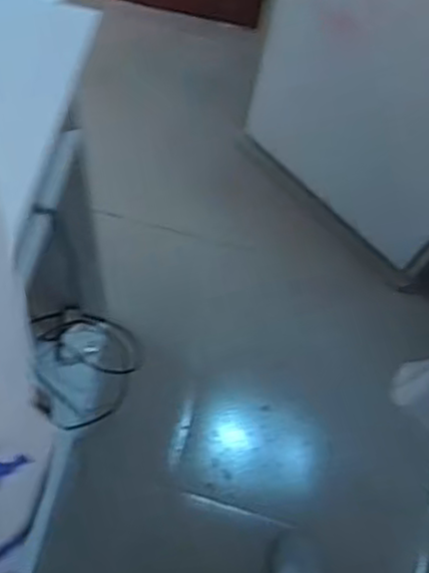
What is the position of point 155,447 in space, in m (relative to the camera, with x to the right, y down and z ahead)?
(-0.124, 0.327, 1.539)

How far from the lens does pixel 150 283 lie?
1.551 metres

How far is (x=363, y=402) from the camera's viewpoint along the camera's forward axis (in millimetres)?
1467

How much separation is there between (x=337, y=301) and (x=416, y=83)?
48.1 centimetres

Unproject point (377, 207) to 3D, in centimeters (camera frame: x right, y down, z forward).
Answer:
(28.9, -14.5, 138.2)

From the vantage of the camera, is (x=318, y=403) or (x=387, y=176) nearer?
(x=387, y=176)

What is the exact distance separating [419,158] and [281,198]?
33.9cm

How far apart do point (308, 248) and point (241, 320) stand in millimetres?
198

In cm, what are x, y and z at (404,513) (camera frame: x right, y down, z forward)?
(33.2, 40.1, 141.1)

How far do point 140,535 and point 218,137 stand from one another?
823 millimetres

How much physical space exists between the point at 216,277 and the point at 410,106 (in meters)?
0.530

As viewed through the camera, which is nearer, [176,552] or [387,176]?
[387,176]

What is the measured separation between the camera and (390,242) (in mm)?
1410

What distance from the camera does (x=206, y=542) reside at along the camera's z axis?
144.7 centimetres

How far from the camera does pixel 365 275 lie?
57.95 inches

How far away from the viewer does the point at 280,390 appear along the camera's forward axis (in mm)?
1504

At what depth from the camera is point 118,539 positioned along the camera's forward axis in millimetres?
1523

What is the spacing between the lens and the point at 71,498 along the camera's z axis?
1451mm

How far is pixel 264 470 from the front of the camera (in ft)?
4.637

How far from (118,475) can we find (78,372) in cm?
35.3
